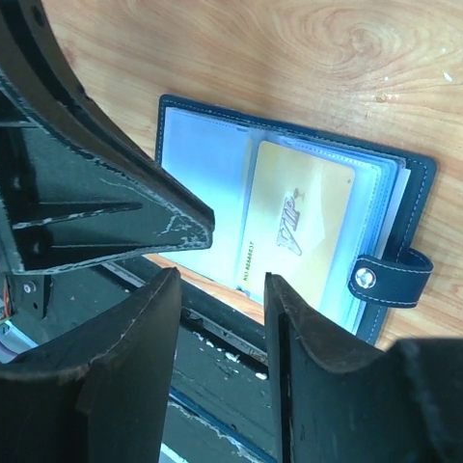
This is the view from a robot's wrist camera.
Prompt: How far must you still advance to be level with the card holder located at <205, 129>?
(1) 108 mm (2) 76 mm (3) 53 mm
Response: 1

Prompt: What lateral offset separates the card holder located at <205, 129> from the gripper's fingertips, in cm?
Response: left by 1.2 cm

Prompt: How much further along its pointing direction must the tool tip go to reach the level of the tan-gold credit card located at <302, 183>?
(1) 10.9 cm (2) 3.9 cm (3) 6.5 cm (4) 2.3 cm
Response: 3

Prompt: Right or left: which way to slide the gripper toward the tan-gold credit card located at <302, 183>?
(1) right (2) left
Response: 1

